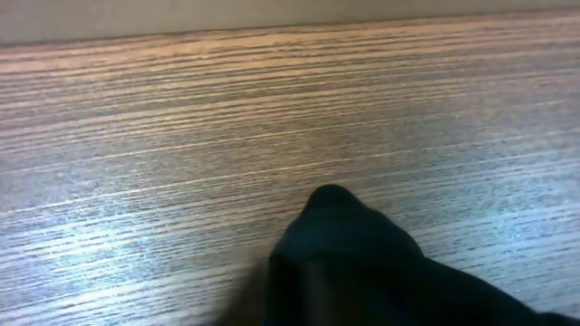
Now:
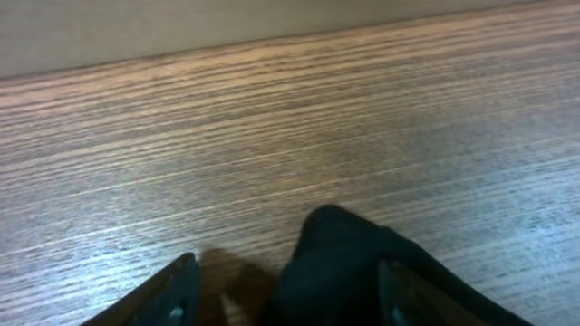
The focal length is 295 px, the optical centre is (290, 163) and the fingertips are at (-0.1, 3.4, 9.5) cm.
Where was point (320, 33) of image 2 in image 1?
[330, 24]
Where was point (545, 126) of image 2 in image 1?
[520, 124]
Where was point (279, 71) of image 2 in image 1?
[291, 57]
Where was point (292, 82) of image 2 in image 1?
[303, 69]
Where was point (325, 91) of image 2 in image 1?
[332, 79]
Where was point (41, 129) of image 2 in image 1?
[68, 94]
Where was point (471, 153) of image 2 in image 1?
[456, 144]
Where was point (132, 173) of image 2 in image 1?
[154, 141]
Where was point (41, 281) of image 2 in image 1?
[69, 233]
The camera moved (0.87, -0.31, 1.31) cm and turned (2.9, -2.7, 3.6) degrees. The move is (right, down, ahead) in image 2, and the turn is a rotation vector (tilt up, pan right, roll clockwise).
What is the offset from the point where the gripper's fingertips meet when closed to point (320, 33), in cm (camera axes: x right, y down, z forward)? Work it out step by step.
Same point in image 1: (330, 24)
Lens distortion: small
Corrected for the turn = (330, 24) rotated by (-2.9, 2.7, -3.6) degrees = (335, 38)
Shift in x = 335 − 320 = 15 px
Pixels from centre = 335 − 290 = 45 px
Depth = (focal length × move right − pixels from centre × move ahead) ÷ shift = (295 × 0.87 − 45 × 1.31) ÷ 15 = (256.65 − 58.95) ÷ 15 = 197.7 ÷ 15 = 13.2 cm
Right of the camera = (x − centre x) × depth ÷ focal length = (320 − 290) × 13.2 ÷ 295 = 1.3 cm
Down from the camera = (y − centre y) × depth ÷ focal length = (33 − 163) × 13.2 ÷ 295 = -5.8 cm
From the fingertips = (right, down, depth) − fingertips = (1.3, -5.8, 13.2) − (-0.1, 3.4, 9.5) = (1.4, -9.2, 3.7) cm
Would closing now pinch that exact spot? no
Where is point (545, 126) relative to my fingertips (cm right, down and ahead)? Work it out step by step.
Same point in image 1: (520, 124)
Lens distortion: small
Corrected for the turn = (520, 124) rotated by (-2.9, 2.7, -3.6) degrees = (539, 123)
Shift in x = 539 − 545 = -6 px, too small to triangulate
Depth ≈ 12.0 cm
Right of the camera = (x − centre x) × depth ÷ focal length = (545 − 290) × 12.0 ÷ 295 = 10.4 cm
Down from the camera = (y − centre y) × depth ÷ focal length = (126 − 163) × 12.0 ÷ 295 = -1.5 cm
From the fingertips = (right, down, depth) − fingertips = (10.4, -1.5, 12.0) − (-0.1, 3.4, 9.5) = (10.5, -4.9, 2.5) cm
Would closing now pinch that exact spot? no
